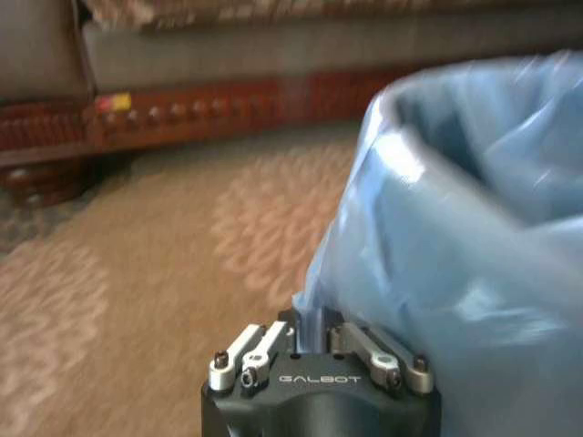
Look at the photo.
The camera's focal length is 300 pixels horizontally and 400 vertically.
Prompt: Does point (128,106) lie farther from the camera than point (220,144)?
Response: no

Prompt: Does point (261,147) lie farther from the camera than point (239,206)?
Response: yes

Prompt: Does point (310,179) lie farther from the camera than point (258,216)?
Response: yes

Prompt: how far apart point (239,206) and point (261,147)
Tell me briefly.
Response: About 22.0 cm apart.

Prompt: Check whether the distance from the camera to point (38,186) is below 100 cm.
Response: yes

